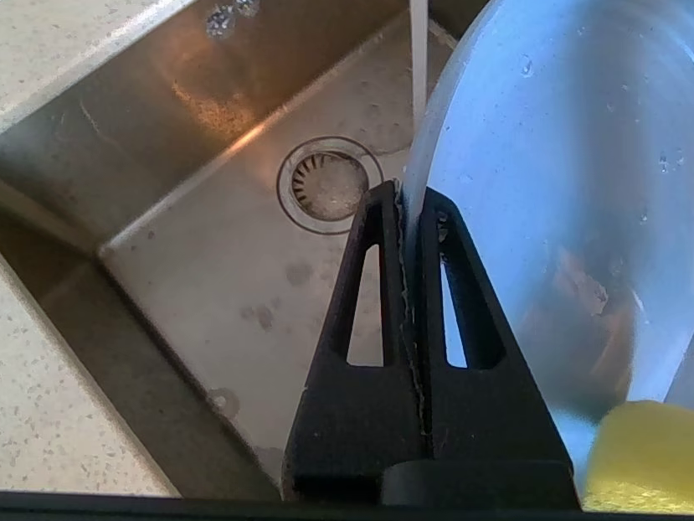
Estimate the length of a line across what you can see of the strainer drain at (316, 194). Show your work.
True size ≈ 11.5 cm
Edge pixels: (296, 223), (353, 141)
Apparent size = √((353 − 296)² + (223 − 141)²) = 100 px
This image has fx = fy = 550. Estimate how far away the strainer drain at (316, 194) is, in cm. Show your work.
Depth = focal length × true size / apparent size = 550 × 11.5 / 100 = 63.2 cm
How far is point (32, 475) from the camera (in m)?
0.302
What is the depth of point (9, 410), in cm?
31.5
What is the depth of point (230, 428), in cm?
51.2
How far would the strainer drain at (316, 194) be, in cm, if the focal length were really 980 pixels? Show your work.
Depth = focal length × true size / apparent size = 980 × 11.5 / 100 = 112.7 cm
